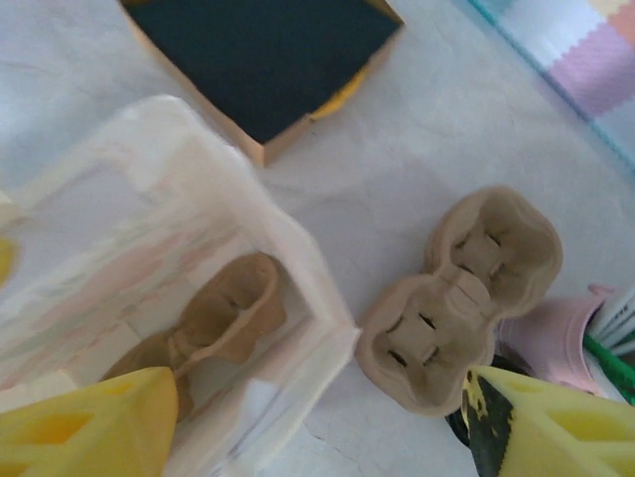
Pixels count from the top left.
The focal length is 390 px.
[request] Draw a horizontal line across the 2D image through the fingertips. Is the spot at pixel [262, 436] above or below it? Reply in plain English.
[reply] In the 2D image, the spot at pixel [262, 436] is below the fingertips.
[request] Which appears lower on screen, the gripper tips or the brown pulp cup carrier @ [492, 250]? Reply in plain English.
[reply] In the frame, the gripper tips appear lower than the brown pulp cup carrier @ [492, 250].
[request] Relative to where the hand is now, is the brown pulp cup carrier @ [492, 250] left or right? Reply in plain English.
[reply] To reach the brown pulp cup carrier @ [492, 250], the hand has to go right.
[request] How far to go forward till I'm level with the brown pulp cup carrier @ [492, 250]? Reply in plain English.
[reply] Moving straight along its axis, the tool tip reaches the level of the brown pulp cup carrier @ [492, 250] after 0.275 m.
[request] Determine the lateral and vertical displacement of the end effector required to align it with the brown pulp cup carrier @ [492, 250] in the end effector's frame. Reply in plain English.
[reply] In the gripper's own frame, pointing the fingers straight at the brown pulp cup carrier @ [492, 250] calls for a shift of 0.176 m to the right and 0.108 m down.
